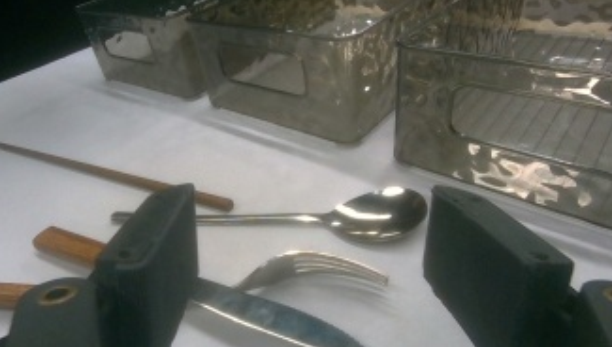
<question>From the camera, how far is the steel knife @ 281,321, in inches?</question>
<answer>6.5 inches</answer>
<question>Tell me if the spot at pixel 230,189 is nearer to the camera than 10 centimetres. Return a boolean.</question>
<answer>false</answer>
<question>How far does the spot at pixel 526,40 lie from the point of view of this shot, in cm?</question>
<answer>40.4 centimetres</answer>
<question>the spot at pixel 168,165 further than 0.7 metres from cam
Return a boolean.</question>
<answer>false</answer>
